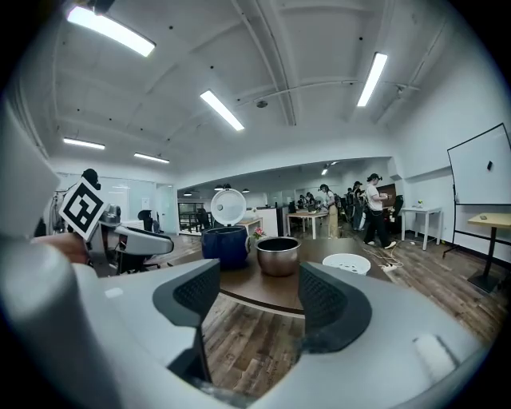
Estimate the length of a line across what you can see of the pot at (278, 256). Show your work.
Physical size ≈ 19.1 cm
Opposite edges: (257, 256), (299, 256)
Apparent size = 299 - 257 = 42 px
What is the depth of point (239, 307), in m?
1.130
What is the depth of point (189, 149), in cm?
428.5
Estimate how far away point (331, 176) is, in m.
4.557
